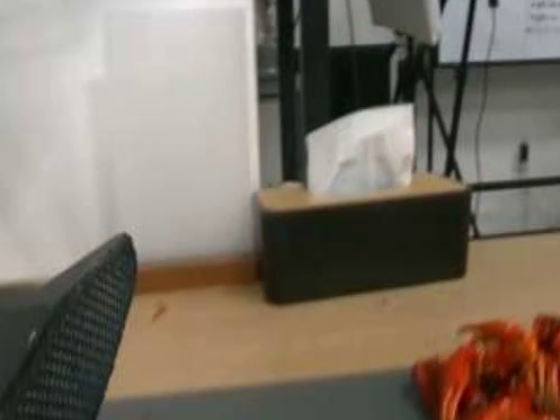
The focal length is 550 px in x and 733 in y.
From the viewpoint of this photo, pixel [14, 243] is 641 mm away.
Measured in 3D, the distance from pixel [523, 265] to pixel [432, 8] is 601 mm.
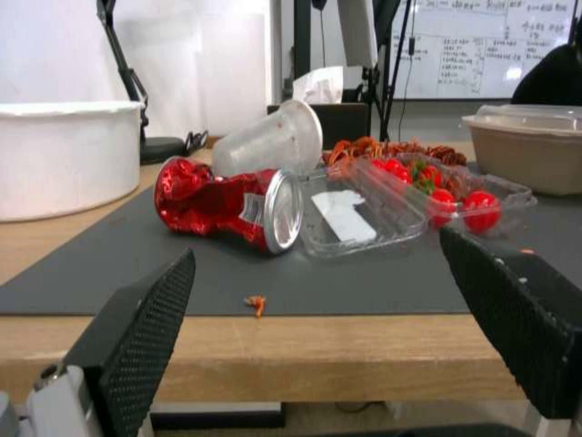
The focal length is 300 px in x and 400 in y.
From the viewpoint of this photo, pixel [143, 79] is 739 mm away.
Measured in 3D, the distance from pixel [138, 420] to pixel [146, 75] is 794 mm.
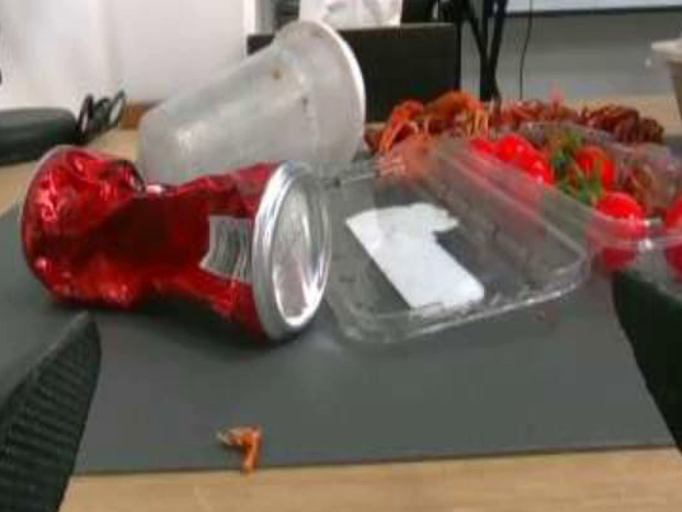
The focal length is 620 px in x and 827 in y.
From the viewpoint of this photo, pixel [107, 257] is 265 mm away.
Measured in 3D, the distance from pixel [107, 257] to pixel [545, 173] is 238 mm.
